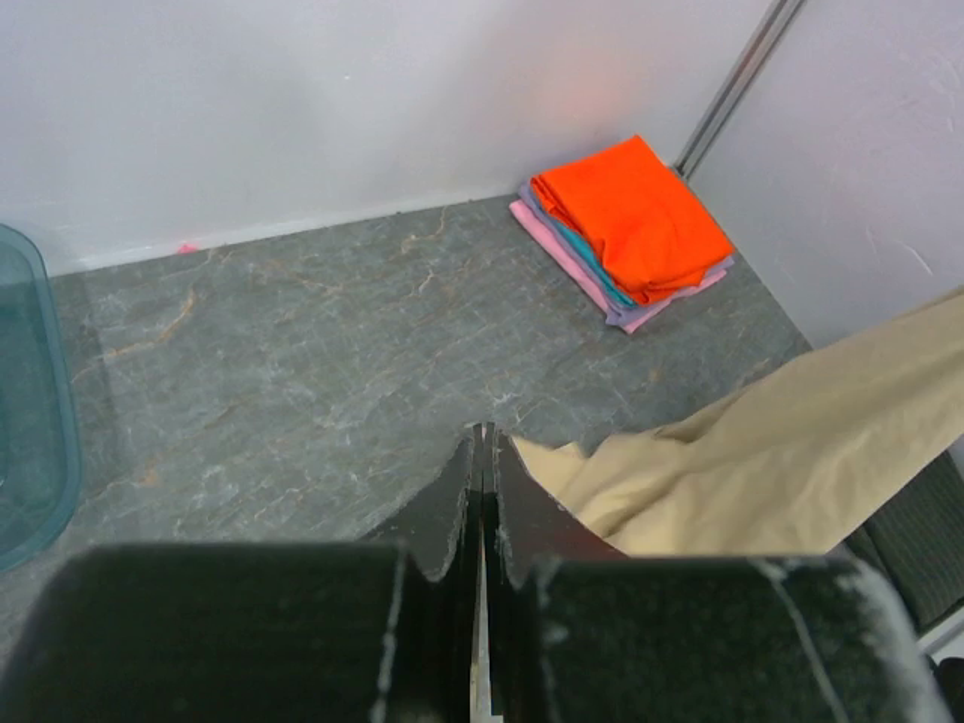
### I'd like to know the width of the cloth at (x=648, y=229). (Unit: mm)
approx. 229 mm

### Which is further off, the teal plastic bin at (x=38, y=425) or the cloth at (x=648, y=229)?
the cloth

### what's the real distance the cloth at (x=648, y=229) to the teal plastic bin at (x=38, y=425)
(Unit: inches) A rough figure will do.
approx. 28 in

